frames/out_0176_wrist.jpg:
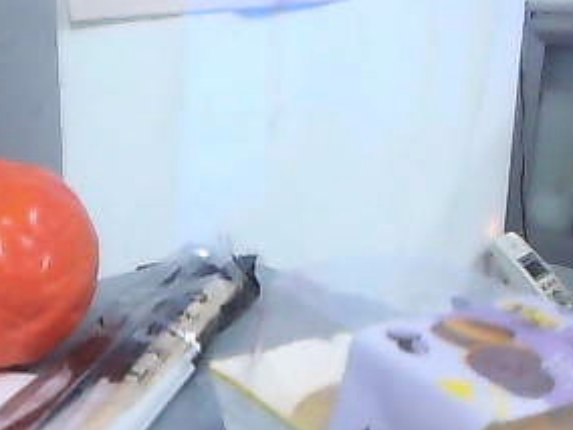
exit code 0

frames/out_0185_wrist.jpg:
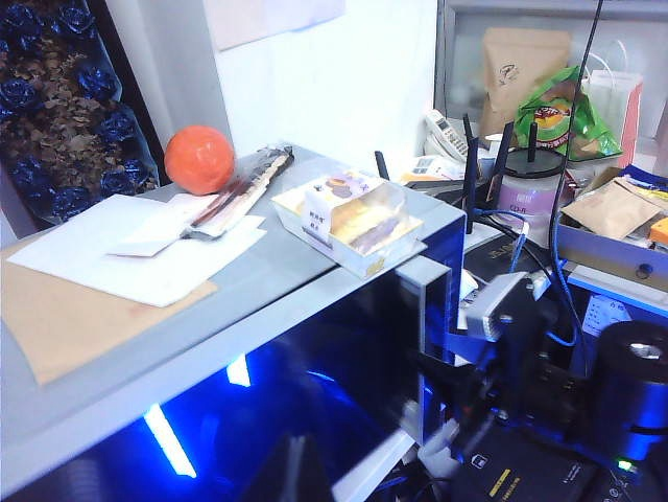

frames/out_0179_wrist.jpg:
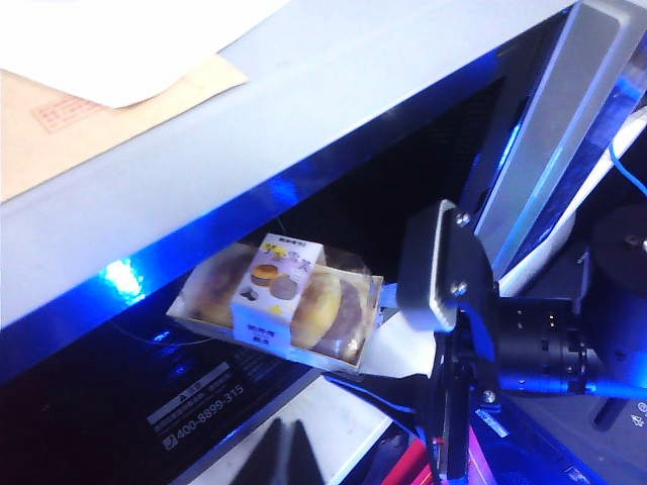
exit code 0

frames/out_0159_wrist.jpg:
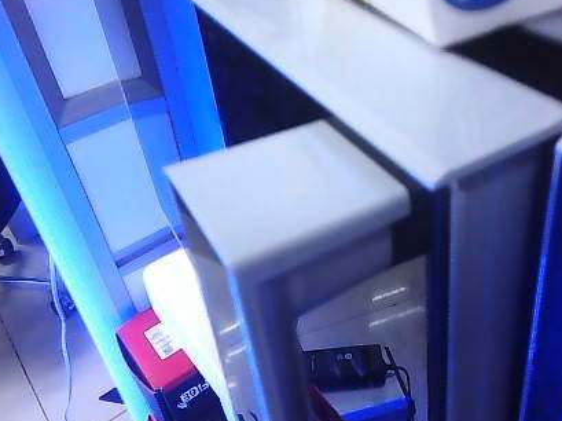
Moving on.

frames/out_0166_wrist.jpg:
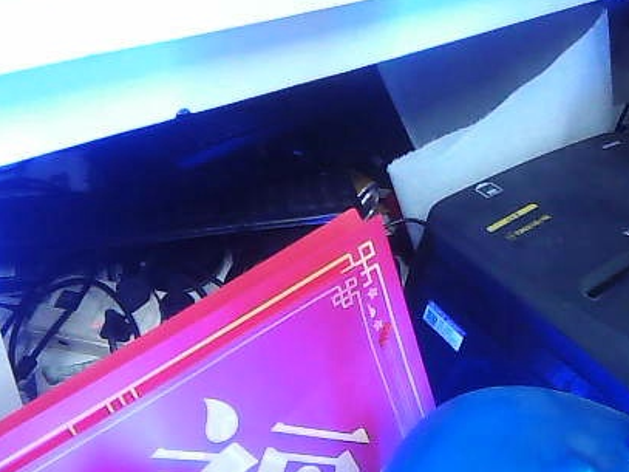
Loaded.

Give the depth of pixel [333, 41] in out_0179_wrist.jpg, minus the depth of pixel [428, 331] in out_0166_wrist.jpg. -50.9 cm
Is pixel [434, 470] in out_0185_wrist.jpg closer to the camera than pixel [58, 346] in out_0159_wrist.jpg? yes
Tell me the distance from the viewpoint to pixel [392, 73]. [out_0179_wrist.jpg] 17.7 cm
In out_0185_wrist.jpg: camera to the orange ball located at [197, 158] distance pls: 52.5 cm
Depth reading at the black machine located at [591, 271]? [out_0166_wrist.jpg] 58.2 cm
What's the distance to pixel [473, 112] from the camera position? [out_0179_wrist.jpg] 25.8 cm
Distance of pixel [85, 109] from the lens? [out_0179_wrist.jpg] 15.5 cm
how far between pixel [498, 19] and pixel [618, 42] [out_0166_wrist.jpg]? 25.9 cm
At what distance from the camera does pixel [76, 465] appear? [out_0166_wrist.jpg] 46.4 cm
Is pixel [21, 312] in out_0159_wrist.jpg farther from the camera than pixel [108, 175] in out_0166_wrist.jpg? yes
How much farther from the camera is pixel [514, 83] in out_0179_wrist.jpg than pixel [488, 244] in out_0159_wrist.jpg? 12.0 cm
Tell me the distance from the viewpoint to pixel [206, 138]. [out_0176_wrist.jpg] 66.0 cm
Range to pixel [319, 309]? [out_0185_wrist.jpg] 38.2 cm
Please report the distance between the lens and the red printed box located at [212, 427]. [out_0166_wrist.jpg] 51.7 cm
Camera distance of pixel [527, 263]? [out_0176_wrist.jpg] 100.9 cm
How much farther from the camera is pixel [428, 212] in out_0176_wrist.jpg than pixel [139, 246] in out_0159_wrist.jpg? 28.7 cm
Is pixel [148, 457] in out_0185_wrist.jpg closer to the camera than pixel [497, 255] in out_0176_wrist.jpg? yes
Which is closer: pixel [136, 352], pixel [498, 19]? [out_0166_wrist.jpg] pixel [136, 352]
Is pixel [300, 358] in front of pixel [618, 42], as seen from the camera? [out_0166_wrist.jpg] yes
